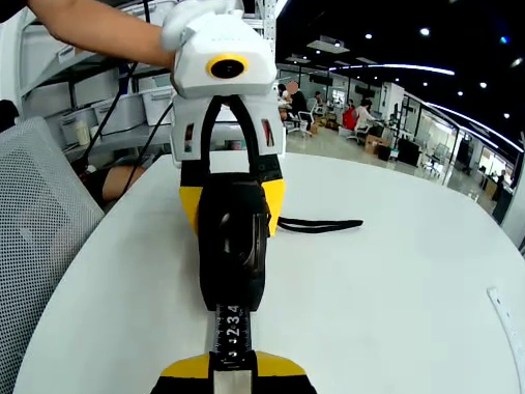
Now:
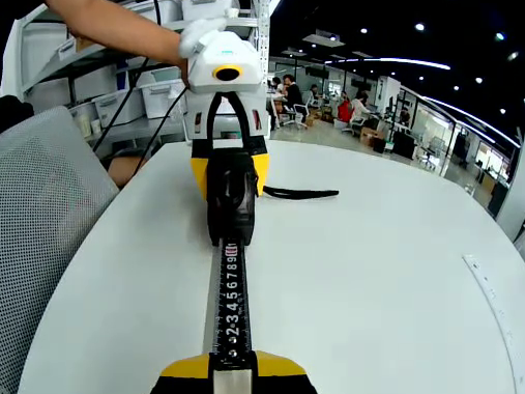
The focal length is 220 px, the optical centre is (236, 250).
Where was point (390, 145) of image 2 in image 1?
[395, 153]
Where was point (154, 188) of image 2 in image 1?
[143, 213]
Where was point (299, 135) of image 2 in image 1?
[304, 143]
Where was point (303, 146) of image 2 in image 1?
[311, 158]
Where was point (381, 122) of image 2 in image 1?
[386, 130]
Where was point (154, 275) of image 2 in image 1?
[136, 341]
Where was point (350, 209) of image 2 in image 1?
[374, 243]
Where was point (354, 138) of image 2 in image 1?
[359, 146]
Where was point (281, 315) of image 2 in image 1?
out of view
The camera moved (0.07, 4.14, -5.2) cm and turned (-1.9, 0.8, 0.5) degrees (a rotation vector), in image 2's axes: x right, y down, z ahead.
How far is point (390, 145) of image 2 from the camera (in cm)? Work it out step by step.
In image 1: (395, 153)
Lens distortion: too large to triangulate
Depth: about 312.5 cm
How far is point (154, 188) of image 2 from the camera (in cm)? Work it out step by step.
In image 1: (143, 213)
Lens distortion: too large to triangulate
Depth: about 32.6 cm
